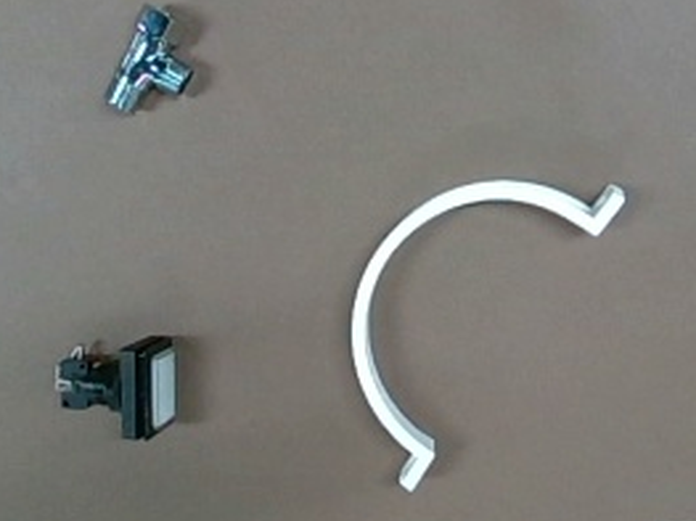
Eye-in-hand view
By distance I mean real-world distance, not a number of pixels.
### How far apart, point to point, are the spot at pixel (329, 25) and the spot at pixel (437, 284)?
My estimate is 0.153 m.

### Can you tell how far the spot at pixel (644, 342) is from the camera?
0.561 m.

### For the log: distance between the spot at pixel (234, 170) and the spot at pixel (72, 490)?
Straight line: 0.206 m.

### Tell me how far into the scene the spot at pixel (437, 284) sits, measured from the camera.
Roughly 0.566 m.

